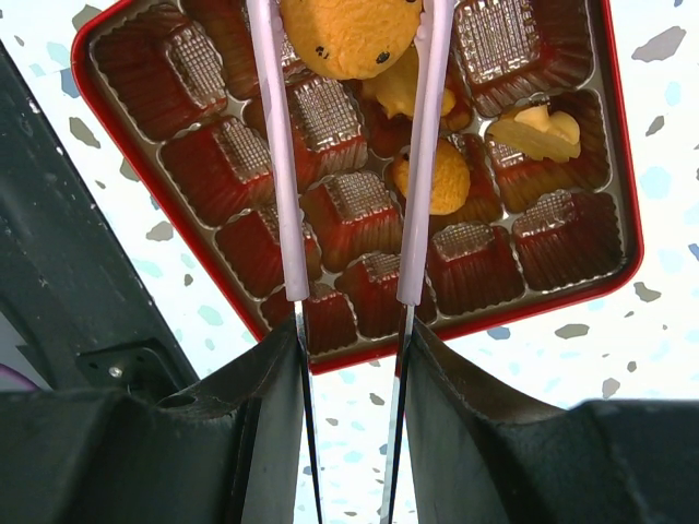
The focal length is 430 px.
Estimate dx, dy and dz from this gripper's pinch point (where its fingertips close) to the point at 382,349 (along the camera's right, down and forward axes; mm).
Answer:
(14, 24, 70)

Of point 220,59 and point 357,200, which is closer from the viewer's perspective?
point 220,59

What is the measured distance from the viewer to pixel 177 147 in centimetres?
18.8

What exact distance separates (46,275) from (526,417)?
0.315 metres

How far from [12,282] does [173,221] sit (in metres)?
0.181

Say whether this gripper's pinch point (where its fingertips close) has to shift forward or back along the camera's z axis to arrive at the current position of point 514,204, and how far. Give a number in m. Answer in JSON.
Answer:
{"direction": "forward", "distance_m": 0.035}

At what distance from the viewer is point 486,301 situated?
211mm

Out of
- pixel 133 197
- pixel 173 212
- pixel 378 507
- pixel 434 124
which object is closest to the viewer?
pixel 434 124

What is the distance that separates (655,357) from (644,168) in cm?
13.5

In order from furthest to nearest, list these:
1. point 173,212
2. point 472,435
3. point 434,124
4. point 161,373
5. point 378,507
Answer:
point 378,507, point 161,373, point 173,212, point 434,124, point 472,435

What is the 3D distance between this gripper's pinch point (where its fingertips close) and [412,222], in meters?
0.046

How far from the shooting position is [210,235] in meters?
0.199

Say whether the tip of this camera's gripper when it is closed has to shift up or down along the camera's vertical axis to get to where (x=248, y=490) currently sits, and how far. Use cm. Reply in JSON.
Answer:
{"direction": "down", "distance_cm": 1.7}

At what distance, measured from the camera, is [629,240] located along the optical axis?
0.180m

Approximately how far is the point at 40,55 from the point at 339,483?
0.372m

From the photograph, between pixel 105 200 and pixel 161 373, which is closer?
pixel 105 200

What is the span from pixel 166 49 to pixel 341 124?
0.290 feet

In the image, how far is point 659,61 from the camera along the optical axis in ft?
0.624

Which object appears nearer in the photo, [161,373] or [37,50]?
[37,50]

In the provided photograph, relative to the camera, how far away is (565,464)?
40 mm

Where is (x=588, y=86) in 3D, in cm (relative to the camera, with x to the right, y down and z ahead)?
(8.3, -6.6, 15.4)

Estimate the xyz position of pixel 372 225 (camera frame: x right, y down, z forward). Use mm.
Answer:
(8, -23, 231)

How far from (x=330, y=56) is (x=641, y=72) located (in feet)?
0.495

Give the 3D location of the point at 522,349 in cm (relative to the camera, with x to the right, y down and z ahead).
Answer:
(10.9, 5.4, 28.4)

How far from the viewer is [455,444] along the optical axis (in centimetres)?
6.7

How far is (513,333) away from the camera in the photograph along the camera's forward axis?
10.94 inches

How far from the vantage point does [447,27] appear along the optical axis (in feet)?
0.379
